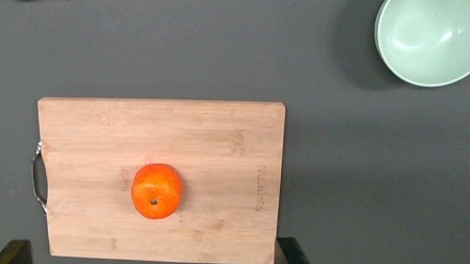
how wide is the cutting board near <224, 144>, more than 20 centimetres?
Yes.
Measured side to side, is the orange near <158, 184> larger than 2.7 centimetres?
Yes.
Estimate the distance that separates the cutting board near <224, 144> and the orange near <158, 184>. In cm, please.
Approx. 10.5 centimetres.
